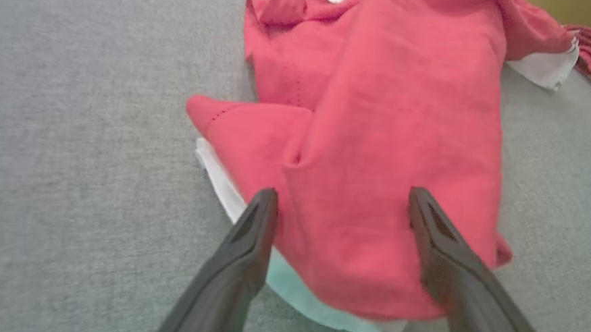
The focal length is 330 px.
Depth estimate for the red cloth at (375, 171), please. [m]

Approx. 0.110 metres.

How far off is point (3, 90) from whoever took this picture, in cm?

Approx. 15.7 centimetres.

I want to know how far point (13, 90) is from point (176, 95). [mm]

Approx. 67 millimetres.

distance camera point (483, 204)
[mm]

Approx. 112 millimetres.

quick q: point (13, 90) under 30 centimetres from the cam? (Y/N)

Y.

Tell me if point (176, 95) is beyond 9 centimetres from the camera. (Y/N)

Y.

